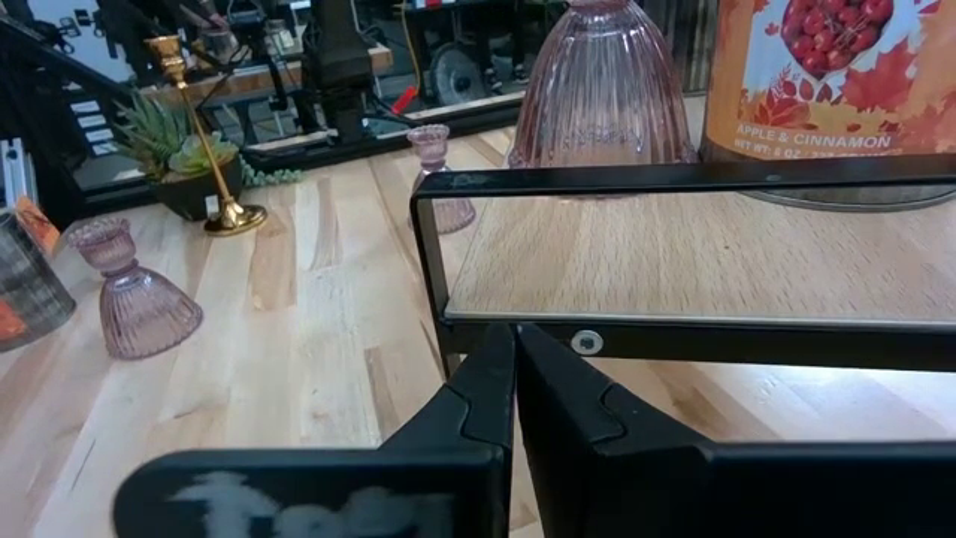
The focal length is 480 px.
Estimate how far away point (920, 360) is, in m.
0.10
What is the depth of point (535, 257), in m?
0.13
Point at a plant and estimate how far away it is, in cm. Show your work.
Position in the image: (154, 133)
Edge pixels: (131, 158), (163, 104)
Span in the image = √((163 - 131)² + (158 - 104)²) = 63 px
Real span ≈ 7.2 cm
Depth = focal length · real span / span in the image = 480 · 7.2 / 63 = 54.9 cm
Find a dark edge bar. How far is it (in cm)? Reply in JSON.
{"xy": [814, 342], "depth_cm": 10.1}
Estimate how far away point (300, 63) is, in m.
0.65
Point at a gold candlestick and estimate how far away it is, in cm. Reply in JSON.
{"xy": [236, 218], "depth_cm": 52.8}
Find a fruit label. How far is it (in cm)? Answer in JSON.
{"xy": [834, 76], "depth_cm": 12.3}
